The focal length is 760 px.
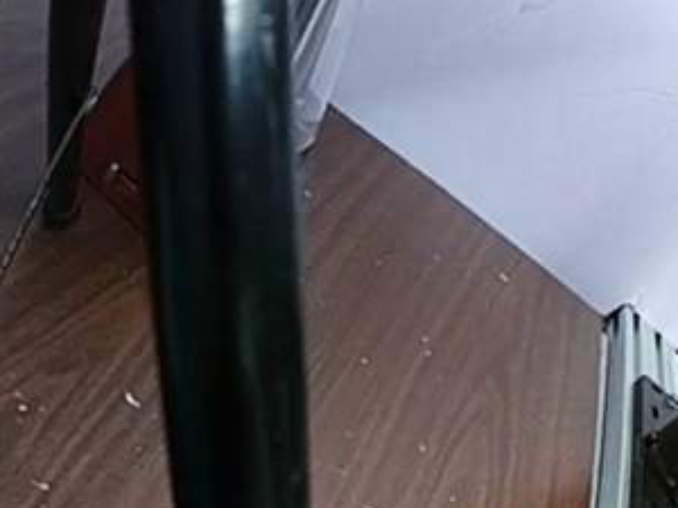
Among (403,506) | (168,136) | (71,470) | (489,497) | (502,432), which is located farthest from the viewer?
(502,432)

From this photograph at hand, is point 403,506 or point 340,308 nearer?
point 403,506

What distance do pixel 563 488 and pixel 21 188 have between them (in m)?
0.352

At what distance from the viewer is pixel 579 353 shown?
0.567 metres

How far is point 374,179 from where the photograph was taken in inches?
22.92

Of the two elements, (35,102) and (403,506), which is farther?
(35,102)

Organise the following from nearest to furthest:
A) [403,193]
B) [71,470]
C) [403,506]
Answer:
[71,470], [403,506], [403,193]

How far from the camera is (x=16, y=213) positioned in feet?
1.133

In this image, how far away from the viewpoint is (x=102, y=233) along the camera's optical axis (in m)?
0.370

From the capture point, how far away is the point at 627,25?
590mm

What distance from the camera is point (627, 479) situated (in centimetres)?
47.1

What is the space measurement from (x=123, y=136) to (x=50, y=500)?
0.651ft

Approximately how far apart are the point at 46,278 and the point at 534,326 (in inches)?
14.36

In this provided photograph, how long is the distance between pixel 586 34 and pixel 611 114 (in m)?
0.071

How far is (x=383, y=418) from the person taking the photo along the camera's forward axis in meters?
0.388

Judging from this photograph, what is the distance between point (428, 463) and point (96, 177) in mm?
231

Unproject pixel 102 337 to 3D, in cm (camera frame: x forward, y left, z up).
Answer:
(32.3, 10.4, -3.7)

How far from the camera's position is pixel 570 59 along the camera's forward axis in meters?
0.617

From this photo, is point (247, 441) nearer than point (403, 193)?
Yes

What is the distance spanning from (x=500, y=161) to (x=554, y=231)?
0.082 m

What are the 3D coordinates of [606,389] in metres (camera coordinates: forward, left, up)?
(0.554, -0.207, -0.102)

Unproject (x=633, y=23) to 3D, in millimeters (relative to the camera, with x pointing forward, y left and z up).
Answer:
(588, -249, 191)

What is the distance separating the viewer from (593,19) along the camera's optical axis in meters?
0.598
